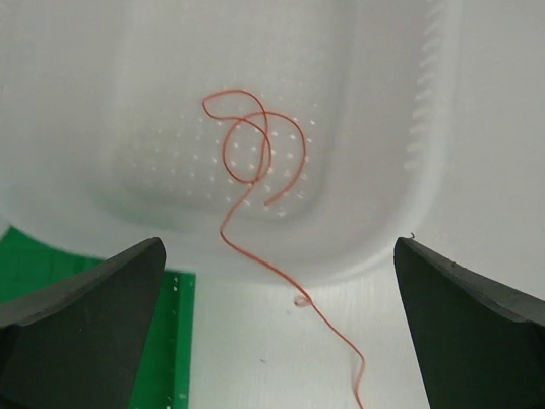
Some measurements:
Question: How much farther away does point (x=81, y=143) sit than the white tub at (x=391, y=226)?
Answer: about 8.7 cm

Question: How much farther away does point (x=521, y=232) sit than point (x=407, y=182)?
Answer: about 15.8 cm

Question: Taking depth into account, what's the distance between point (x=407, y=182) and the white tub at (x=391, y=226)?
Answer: about 3.0 cm

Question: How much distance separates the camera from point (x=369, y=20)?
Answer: about 37.7 cm

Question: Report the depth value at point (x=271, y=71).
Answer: about 39.1 cm

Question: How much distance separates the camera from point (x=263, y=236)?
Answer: about 37.7 cm

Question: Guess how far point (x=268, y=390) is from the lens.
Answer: about 36.8 cm

